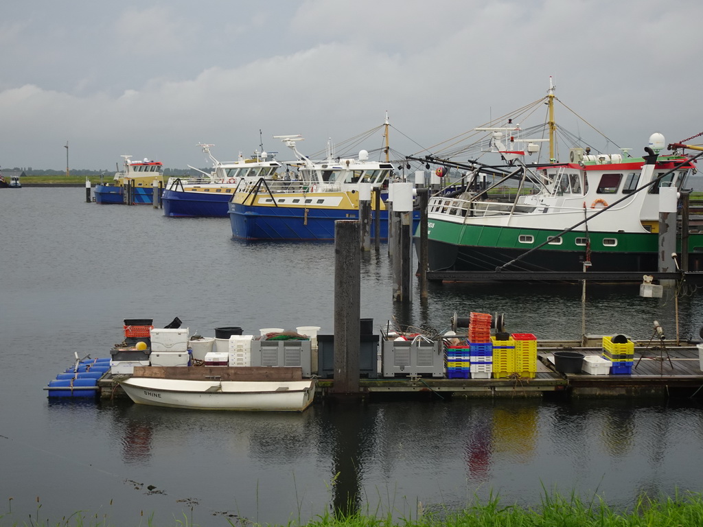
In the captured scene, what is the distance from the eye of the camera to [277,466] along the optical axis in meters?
11.7

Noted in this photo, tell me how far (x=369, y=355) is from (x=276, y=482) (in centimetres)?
353

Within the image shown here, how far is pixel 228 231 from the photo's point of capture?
5406 cm

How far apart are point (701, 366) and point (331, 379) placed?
22.7 ft

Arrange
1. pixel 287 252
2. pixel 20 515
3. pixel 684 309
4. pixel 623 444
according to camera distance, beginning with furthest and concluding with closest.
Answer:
pixel 287 252 → pixel 684 309 → pixel 623 444 → pixel 20 515

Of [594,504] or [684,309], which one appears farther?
[684,309]

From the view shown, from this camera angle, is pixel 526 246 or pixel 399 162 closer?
pixel 526 246

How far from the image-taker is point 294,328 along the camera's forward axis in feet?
70.4

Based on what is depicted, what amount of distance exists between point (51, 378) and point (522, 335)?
31.8ft

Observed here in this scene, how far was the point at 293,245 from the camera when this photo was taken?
44188mm

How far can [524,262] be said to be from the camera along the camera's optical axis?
28.2m

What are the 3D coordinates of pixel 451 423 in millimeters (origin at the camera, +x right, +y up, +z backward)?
(1717, -2744, -13336)

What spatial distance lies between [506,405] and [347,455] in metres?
3.45

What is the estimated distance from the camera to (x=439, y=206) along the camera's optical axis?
1266 inches

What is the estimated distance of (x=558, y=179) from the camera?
29.2m

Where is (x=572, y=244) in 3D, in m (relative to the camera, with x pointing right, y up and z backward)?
(7.93, 0.68, -27.86)

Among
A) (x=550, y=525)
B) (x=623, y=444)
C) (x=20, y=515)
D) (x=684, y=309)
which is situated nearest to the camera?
(x=550, y=525)

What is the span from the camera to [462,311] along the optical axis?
24.0 meters

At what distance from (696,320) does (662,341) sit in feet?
30.1

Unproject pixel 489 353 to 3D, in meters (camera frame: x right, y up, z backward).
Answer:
(2.52, -1.65, -14.20)

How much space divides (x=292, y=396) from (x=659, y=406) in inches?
263

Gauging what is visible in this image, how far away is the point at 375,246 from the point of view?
138 feet

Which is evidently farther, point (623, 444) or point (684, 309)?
point (684, 309)
